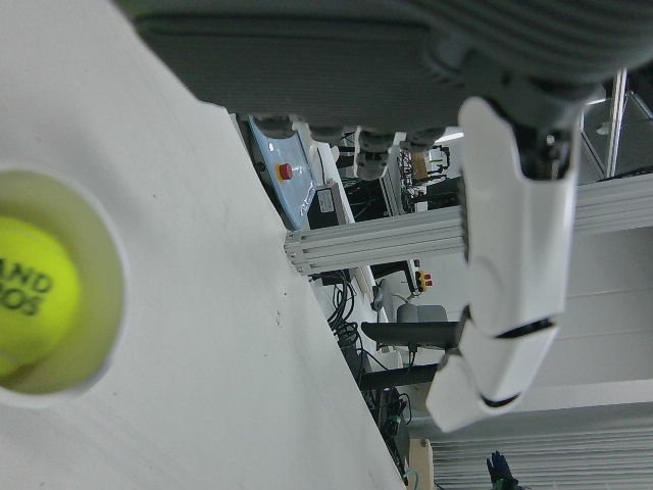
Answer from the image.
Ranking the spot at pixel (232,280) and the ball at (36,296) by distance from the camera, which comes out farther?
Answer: spot at pixel (232,280)
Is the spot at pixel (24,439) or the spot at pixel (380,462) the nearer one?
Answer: spot at pixel (24,439)
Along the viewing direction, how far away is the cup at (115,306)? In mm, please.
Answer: 226
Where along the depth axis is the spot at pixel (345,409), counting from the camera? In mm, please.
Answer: 863
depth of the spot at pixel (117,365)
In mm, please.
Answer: 336
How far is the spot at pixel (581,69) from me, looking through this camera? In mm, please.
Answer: 63
